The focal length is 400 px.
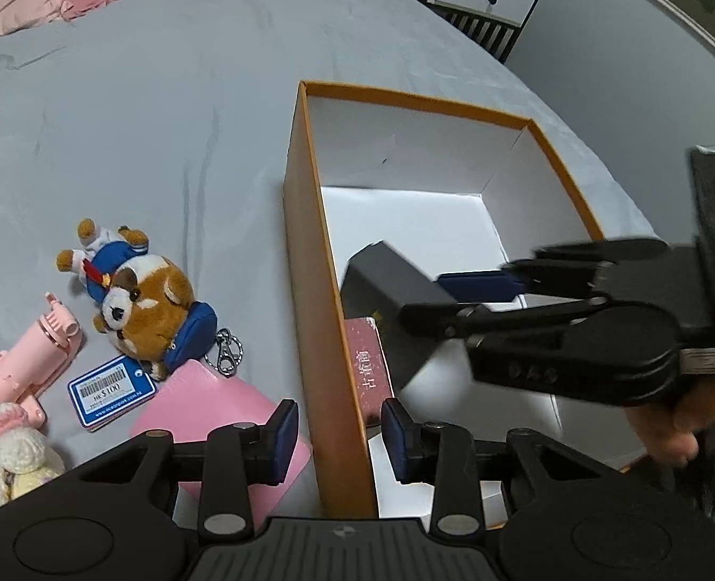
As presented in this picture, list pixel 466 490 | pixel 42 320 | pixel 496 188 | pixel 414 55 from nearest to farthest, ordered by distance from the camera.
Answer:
pixel 466 490
pixel 42 320
pixel 496 188
pixel 414 55

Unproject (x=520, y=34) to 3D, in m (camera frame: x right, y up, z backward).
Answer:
(0.606, 0.943, -1.132)

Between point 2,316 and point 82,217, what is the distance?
11.2 centimetres

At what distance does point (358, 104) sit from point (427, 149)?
0.276ft

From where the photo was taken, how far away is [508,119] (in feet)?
0.981

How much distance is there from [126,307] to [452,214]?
0.962ft

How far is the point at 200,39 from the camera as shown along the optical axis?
18.71 inches

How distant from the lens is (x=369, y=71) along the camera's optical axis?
1.680 feet

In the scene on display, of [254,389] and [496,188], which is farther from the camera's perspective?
[496,188]

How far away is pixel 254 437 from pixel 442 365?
0.214 meters

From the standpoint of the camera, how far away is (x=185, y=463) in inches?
3.23

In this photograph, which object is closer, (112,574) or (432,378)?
(112,574)

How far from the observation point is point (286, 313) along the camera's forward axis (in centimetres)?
28.3

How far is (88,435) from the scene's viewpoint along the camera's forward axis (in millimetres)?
200

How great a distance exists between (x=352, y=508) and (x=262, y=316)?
6.26 inches

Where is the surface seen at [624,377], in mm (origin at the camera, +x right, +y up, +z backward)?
(80, -25, -96)

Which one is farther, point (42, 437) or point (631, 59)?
point (631, 59)

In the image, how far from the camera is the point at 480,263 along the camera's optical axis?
1.141 feet

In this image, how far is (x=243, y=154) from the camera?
359mm

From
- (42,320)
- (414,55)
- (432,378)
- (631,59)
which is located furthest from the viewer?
(631,59)

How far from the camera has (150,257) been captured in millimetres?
222

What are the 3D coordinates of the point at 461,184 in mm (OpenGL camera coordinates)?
(104, 106, -374)

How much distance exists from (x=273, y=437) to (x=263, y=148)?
334mm
